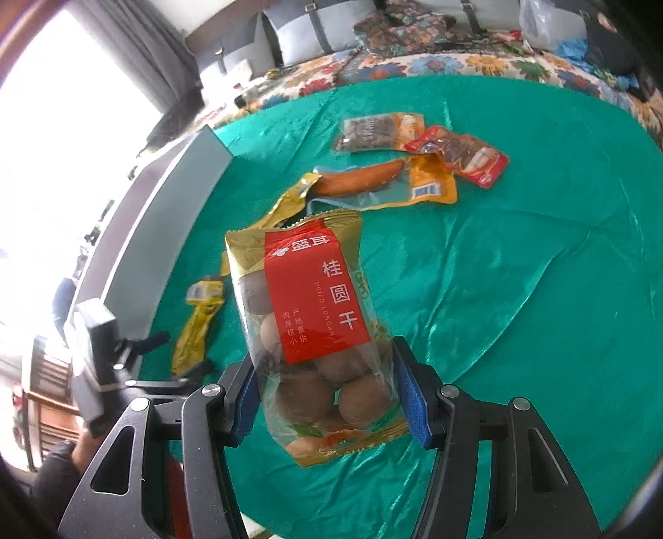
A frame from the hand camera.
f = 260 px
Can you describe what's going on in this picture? A black gripper holds a clear bag of round brown dried fruit over a green-covered surface with several other snack packets, while a sofa or bed with cushions and a floral cover sits behind.
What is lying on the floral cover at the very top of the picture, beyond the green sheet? Grey and white cushions
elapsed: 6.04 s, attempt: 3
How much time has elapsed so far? 6.04 seconds have elapsed.
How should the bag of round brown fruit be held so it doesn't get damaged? Grip it gently from both sides, since squeezing hard could crack the fruit or tear the clear plastic.
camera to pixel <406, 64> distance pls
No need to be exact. 563 mm
